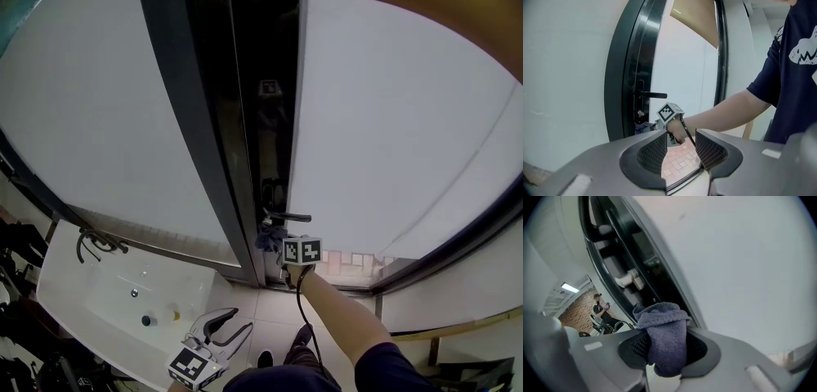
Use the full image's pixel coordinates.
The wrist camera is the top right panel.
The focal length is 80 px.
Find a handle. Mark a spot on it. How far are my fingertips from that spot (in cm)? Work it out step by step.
Where the fingertips would meet: pixel (684, 129), depth ≈ 11.0 cm
Handle: pixel (651, 95), depth ≈ 31.2 cm
Ahead = object depth - fingertip depth = 31.2 - 11.0 = 20.2 cm
Right of the fingertips ≈ -11.9 cm
Down from the fingertips ≈ -4.3 cm
Straight-line distance = √(ahead² + right² + down²) = √(20.2² + (-11.9)² + (-4.3)²) = 23.8 cm
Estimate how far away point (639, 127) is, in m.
0.324
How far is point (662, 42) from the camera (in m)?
0.376
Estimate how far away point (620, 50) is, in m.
0.222
